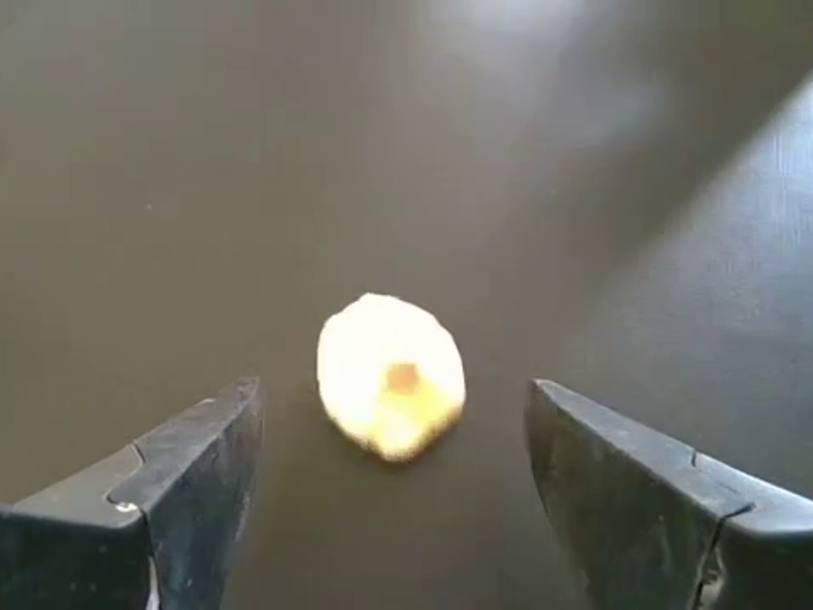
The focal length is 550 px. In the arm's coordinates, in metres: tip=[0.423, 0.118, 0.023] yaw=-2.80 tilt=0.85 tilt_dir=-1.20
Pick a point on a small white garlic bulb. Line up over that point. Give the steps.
Small white garlic bulb: pixel (390, 377)
Spot straight below the gripper: (391, 438)
Offset right in the image ~ -0.001 m
Offset up in the image ~ 0.013 m
Image right, in the arm's axes = (cos(yaw), sin(yaw)) = (cos(-2.80), sin(-2.80)) = (-0.942, -0.335)
Image up, in the arm's axes = (-sin(yaw), cos(yaw)) = (0.335, -0.942)
Move = offset right * image right + offset up * image up = -0.001 * (-0.942, -0.335) + 0.013 * (0.335, -0.942) = (0.005, -0.012) m
Target = tip + move = (0.423, 0.118) + (0.005, -0.012) = (0.428, 0.106) m
Length of the move = sqrt(0.005**2 + (-0.012)**2) = 0.013 m
Lined up already (within 0.02 m)? 0.013 < 0.02, so yes
